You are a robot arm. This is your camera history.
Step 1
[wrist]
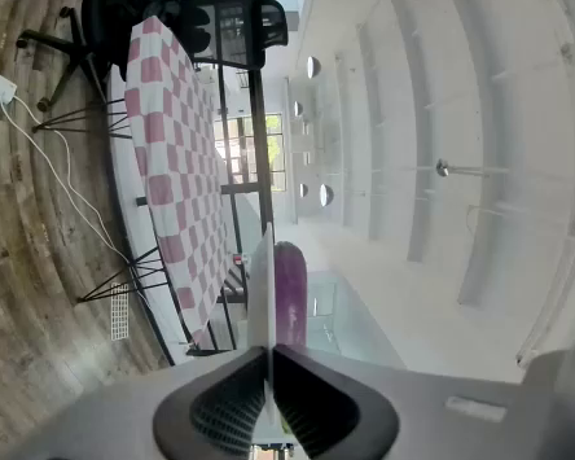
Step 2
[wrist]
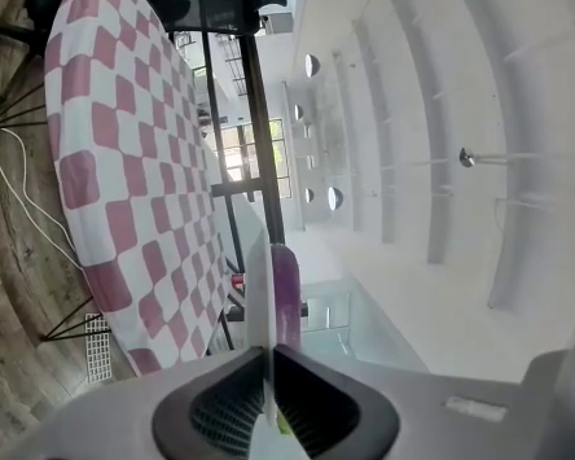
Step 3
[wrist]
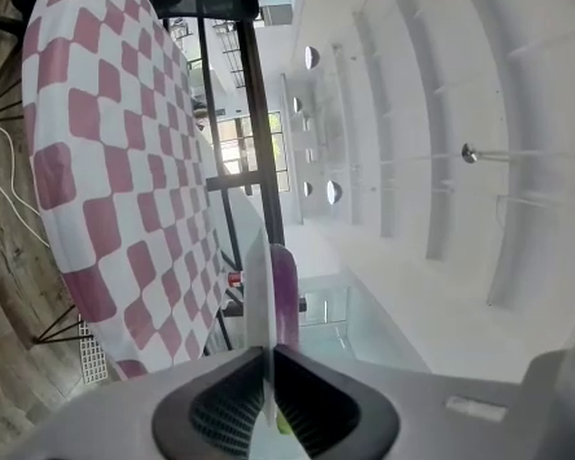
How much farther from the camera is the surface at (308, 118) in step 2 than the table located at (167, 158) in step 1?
552 centimetres
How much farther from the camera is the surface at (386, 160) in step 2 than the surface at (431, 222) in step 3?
97 centimetres
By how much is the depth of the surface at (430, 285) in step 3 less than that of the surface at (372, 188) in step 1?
215 centimetres
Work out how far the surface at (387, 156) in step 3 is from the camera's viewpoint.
415 centimetres
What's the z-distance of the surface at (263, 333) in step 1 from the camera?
10 centimetres
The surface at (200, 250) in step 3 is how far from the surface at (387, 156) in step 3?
468 centimetres
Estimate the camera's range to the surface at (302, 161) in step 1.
672 centimetres
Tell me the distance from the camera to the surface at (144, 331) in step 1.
115 centimetres
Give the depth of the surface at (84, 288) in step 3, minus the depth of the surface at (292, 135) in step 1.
-624 centimetres
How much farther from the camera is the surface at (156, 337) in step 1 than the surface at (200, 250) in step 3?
65 centimetres
